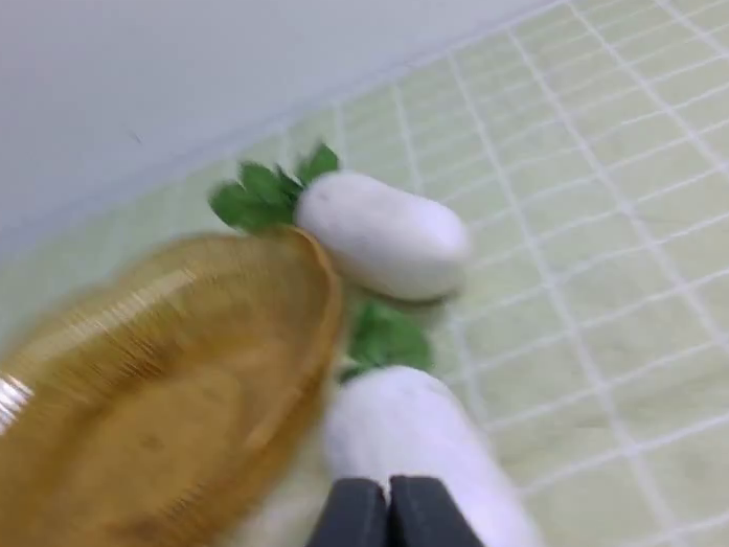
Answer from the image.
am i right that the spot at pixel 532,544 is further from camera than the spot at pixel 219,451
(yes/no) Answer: no
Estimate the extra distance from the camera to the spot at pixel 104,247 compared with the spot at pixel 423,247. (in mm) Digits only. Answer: 302
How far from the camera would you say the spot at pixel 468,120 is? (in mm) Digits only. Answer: 643
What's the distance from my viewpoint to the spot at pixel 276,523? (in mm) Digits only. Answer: 391
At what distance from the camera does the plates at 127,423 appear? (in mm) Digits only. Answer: 508
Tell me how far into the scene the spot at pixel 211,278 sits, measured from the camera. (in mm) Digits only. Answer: 540
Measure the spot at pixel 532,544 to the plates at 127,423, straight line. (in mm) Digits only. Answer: 286
